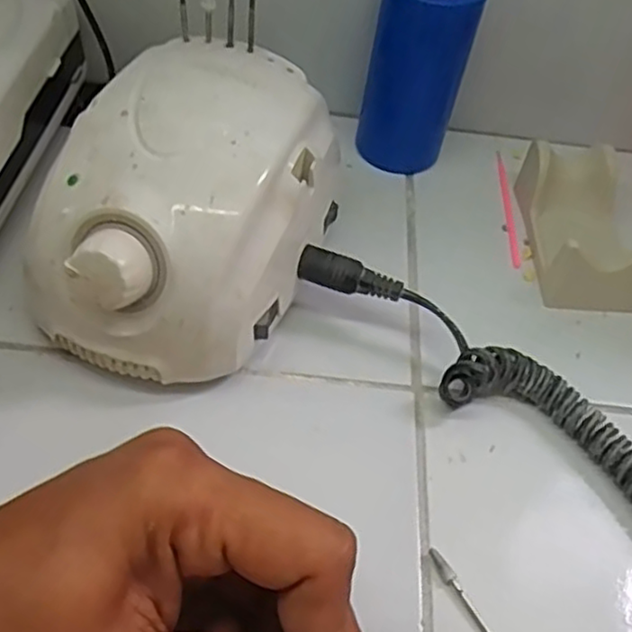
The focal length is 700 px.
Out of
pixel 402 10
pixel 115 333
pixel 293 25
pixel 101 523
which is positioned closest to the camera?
pixel 101 523

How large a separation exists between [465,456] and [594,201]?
17.1 centimetres

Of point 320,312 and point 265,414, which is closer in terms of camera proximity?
point 265,414

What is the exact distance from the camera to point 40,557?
0.17 meters

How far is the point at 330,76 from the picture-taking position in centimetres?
49.5

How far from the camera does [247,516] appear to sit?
18.1cm

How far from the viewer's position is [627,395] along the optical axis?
1.037 feet

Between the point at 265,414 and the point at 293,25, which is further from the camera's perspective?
the point at 293,25

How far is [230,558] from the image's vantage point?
0.18m

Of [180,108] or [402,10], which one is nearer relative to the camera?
[180,108]

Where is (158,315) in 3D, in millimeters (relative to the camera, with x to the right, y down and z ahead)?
(-60, 0, 266)

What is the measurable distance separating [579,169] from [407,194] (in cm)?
9.2

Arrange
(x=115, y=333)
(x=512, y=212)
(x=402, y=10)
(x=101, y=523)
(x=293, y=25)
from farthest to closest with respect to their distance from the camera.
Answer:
(x=293, y=25), (x=512, y=212), (x=402, y=10), (x=115, y=333), (x=101, y=523)

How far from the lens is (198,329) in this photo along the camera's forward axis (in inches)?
10.57

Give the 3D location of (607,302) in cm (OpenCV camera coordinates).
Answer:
(14.1, -0.6, 33.9)

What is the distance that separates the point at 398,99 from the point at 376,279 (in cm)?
11.8

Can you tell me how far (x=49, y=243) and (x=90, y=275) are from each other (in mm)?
34

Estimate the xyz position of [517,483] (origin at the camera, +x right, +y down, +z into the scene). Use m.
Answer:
(0.081, 0.068, 0.283)

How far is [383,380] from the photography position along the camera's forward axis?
30.8cm

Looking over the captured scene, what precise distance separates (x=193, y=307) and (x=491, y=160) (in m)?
0.23

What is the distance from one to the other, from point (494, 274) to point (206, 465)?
216 millimetres

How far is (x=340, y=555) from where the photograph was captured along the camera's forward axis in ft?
0.61

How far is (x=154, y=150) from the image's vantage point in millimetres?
267
